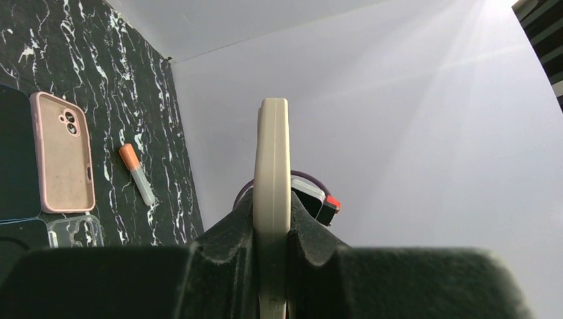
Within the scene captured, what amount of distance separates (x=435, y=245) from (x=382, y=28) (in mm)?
610

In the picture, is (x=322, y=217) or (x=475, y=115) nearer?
(x=322, y=217)

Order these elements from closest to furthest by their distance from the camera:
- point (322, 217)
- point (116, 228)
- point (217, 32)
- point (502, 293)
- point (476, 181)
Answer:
1. point (502, 293)
2. point (322, 217)
3. point (116, 228)
4. point (476, 181)
5. point (217, 32)

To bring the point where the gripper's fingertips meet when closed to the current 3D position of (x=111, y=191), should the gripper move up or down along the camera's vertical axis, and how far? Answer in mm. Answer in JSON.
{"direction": "down", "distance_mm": 28}

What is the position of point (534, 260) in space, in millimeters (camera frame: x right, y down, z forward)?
(633, 240, 696)

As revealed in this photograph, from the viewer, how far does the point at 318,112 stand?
81.4 centimetres

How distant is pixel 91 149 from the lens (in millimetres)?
423

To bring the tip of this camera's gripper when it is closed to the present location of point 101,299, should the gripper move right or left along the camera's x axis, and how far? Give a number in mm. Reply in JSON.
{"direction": "left", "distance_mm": 16}

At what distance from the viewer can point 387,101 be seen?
0.788 m

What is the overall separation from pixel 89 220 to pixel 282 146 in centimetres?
38.2

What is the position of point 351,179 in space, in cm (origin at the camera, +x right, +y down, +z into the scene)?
(20.4, 4.7, 77.8)

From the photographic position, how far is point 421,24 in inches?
31.53

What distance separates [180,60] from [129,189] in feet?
1.738

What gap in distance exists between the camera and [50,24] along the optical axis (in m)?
0.408

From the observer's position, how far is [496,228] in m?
0.713

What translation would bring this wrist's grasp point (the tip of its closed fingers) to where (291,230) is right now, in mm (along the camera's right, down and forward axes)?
(7, 4, -58)

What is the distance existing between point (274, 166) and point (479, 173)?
816 millimetres

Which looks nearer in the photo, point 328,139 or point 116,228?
point 116,228

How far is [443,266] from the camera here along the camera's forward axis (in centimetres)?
3.3

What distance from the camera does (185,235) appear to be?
65.5 centimetres

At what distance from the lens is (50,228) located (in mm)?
321

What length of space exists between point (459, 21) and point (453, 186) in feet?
1.508

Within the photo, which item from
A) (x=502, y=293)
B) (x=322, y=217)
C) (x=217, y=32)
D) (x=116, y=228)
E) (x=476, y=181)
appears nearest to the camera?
(x=502, y=293)

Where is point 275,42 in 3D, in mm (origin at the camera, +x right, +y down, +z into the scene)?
(-1, -357, 856)

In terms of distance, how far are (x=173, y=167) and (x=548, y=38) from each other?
7.582 ft

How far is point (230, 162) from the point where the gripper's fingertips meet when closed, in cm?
68.7

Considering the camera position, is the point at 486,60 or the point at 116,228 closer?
the point at 116,228
